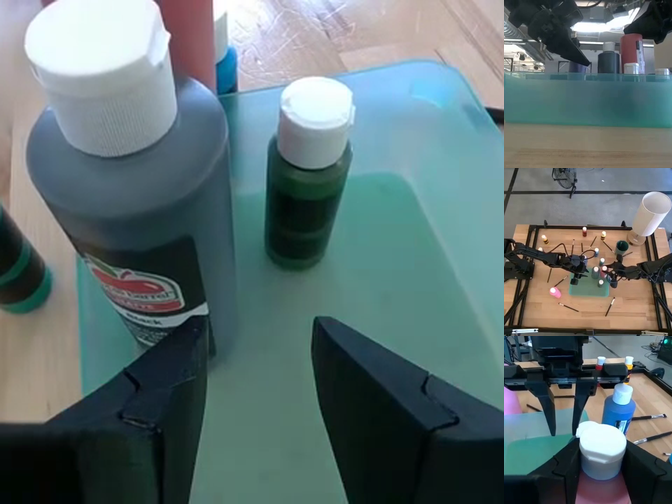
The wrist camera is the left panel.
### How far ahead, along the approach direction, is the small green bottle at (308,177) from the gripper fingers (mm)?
Something like 81 mm.

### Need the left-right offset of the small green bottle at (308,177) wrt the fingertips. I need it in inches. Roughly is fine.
About 1 in to the right, I think.

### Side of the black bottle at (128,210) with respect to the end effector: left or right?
Hmm, left.

